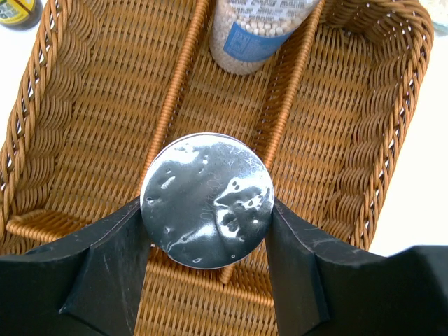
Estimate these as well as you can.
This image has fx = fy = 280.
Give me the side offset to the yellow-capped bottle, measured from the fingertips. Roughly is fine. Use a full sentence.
The off-center distance of the yellow-capped bottle from the gripper centerline is 17 cm to the left.
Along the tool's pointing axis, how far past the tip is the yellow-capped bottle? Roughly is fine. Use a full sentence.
The along-axis distance from the fingertips to the yellow-capped bottle works out to 17 cm.
